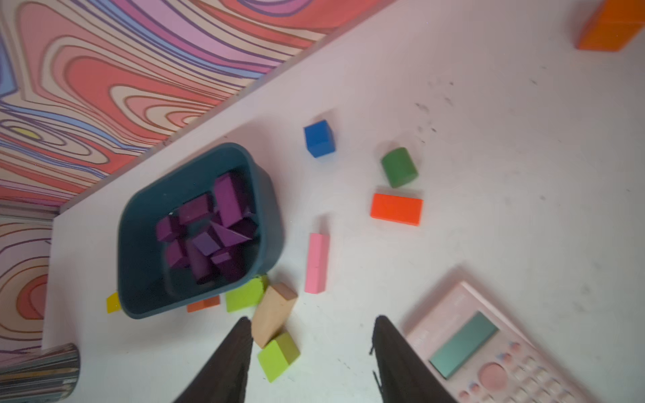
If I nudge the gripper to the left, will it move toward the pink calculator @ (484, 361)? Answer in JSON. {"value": false}
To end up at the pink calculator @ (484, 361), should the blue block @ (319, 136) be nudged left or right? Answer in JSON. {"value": "right"}
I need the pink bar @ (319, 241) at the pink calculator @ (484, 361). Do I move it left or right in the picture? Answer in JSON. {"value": "right"}
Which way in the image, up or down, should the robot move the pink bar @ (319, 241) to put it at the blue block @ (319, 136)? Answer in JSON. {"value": "up"}
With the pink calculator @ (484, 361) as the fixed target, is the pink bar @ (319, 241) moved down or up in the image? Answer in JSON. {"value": "down"}
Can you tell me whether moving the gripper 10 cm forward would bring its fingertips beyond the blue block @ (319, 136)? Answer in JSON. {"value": false}
